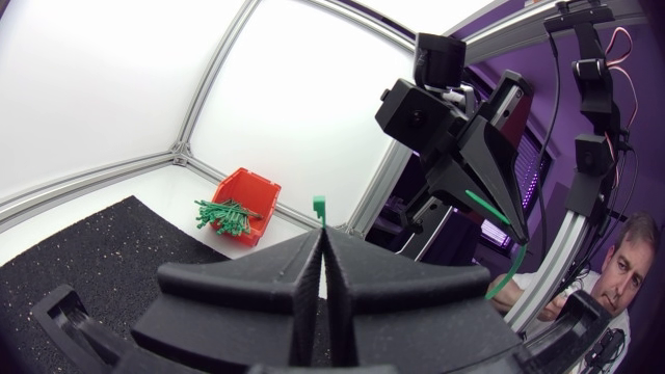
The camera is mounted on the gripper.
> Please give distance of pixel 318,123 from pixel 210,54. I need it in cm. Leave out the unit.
46.5
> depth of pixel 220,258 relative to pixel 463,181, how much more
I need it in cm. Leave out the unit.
30.0
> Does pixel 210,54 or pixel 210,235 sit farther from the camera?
pixel 210,54
